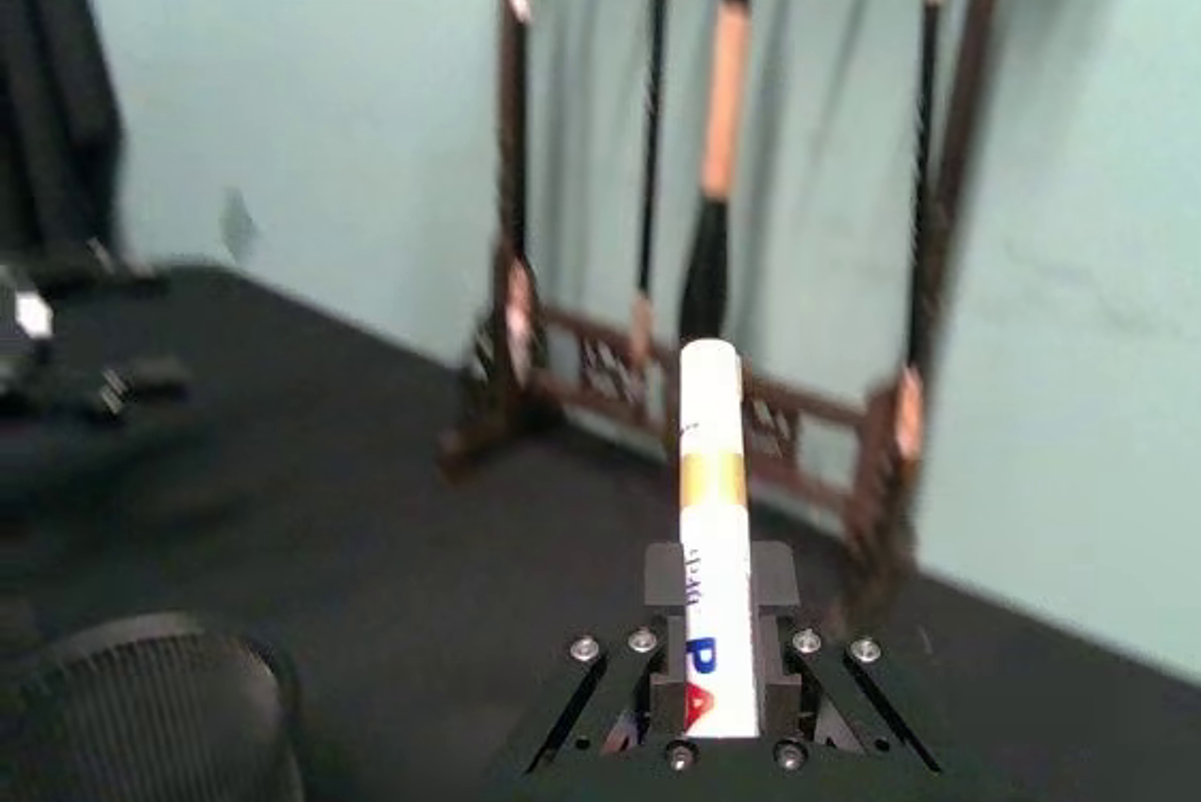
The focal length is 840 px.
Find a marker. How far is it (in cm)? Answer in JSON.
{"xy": [714, 518], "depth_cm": 15.9}
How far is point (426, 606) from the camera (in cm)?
40.2
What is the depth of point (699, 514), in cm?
16.0
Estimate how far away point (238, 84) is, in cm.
74.8
